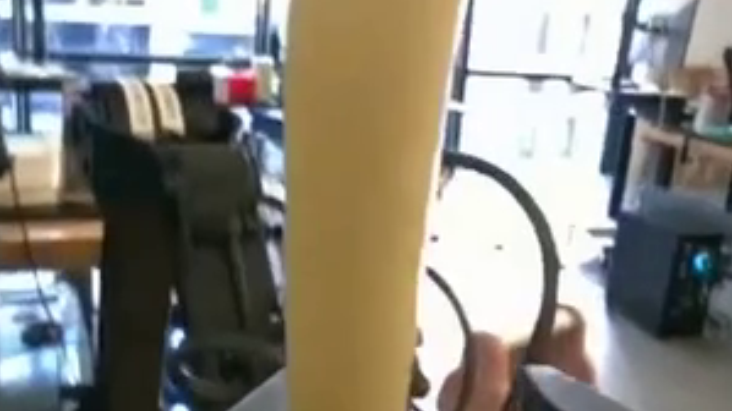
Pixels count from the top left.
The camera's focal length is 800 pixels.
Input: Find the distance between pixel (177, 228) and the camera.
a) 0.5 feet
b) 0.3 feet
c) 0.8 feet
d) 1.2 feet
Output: d) 1.2 feet
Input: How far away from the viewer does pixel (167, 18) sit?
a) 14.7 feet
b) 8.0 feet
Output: a) 14.7 feet
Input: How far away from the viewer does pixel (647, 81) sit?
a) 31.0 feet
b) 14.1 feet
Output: b) 14.1 feet
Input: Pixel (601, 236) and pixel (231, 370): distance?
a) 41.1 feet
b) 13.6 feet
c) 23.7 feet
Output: b) 13.6 feet
